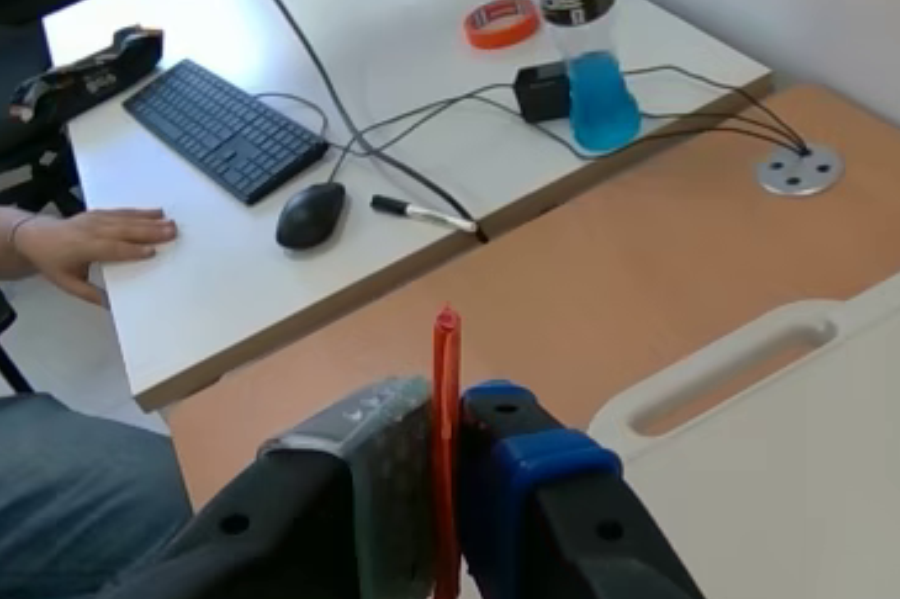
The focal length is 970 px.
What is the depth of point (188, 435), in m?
0.827
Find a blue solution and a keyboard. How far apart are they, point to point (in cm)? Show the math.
Blue solution: pixel (605, 104), depth ≈ 93.6 cm
Keyboard: pixel (242, 141), depth ≈ 111.1 cm
Offset across the image ≈ 40.7 cm
Depth offset = 111.1 - 93.6 = 17.5 cm
Total distance = √(offset across the image² + depth offset²) = √(40.7² + 17.5²) = 44.3 cm
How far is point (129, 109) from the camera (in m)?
1.257
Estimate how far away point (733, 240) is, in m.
0.829
